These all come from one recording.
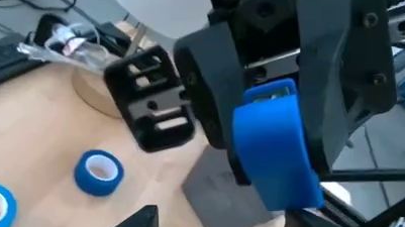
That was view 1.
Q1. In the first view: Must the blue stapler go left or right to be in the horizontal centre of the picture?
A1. Left.

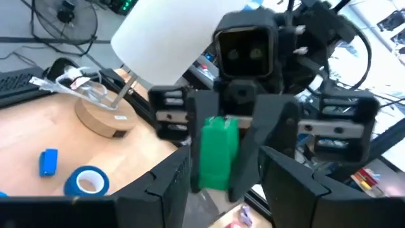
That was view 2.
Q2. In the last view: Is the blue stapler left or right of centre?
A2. Left.

